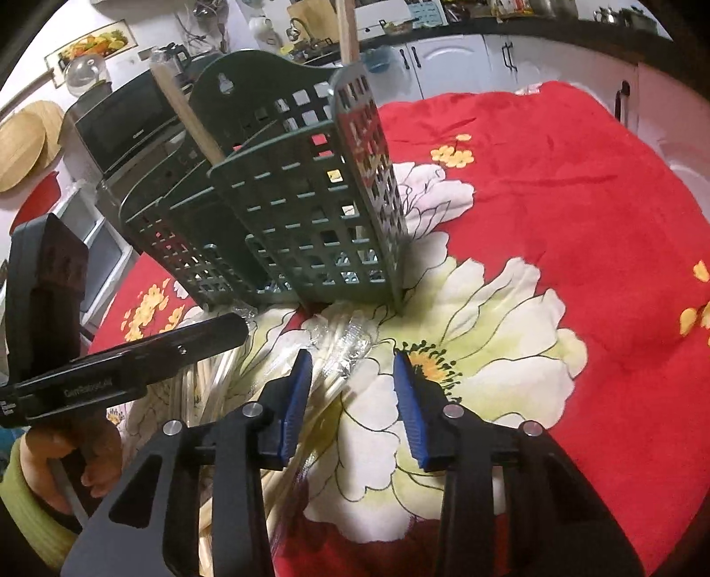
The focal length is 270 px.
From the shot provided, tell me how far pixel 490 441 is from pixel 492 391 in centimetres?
4.5

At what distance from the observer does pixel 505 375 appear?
102mm

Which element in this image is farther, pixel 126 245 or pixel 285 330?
pixel 126 245

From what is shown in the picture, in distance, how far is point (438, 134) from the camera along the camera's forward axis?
25.6 cm

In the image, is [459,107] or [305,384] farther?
[459,107]

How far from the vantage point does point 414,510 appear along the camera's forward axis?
0.082m

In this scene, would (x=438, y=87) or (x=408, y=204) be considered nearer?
(x=408, y=204)

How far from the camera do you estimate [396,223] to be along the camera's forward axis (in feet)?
0.497

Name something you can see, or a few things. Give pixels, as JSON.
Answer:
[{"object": "black microwave", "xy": [128, 120]}]

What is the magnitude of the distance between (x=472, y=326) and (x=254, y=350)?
12.8 centimetres

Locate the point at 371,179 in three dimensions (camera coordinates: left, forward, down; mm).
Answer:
(-8, 105, -45)

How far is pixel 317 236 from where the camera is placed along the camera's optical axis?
120mm

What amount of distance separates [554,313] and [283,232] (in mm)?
138

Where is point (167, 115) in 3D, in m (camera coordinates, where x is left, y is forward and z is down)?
(0.681, 0.666, -0.644)

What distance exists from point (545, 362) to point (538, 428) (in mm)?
44

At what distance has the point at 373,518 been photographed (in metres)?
0.085

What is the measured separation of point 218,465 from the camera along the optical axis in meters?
0.053

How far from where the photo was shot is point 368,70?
1079mm
